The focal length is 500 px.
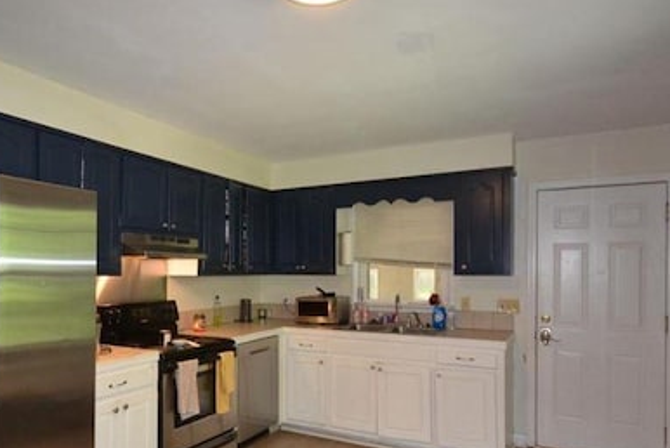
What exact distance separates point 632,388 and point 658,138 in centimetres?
178

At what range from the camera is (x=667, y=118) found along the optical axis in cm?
367

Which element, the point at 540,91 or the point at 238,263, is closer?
the point at 540,91

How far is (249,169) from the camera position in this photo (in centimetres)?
444

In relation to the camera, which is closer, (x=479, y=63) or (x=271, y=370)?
(x=479, y=63)

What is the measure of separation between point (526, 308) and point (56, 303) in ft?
11.1

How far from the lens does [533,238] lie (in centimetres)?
412

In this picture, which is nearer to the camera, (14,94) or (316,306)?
(14,94)

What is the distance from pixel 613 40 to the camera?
7.95ft

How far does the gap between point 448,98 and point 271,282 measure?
2614mm

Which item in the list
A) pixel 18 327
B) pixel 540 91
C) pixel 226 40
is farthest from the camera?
pixel 540 91

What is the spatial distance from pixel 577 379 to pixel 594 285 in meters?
0.71

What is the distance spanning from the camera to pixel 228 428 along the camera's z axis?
336cm

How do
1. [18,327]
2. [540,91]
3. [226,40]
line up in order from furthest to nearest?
[540,91]
[226,40]
[18,327]

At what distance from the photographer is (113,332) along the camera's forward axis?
3110 millimetres

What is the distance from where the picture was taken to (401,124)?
11.9ft

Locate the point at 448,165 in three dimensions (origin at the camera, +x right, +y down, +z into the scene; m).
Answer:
(0.87, -0.44, 4.12)

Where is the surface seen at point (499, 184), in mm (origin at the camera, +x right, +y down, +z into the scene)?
(1217, -274, 4002)

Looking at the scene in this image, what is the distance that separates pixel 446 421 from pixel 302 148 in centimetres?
240

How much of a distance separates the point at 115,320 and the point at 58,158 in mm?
1111

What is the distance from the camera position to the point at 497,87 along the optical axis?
2976 mm

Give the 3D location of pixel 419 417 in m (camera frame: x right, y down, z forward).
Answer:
(0.61, 1.44, 3.66)

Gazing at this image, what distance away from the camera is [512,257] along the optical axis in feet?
13.2
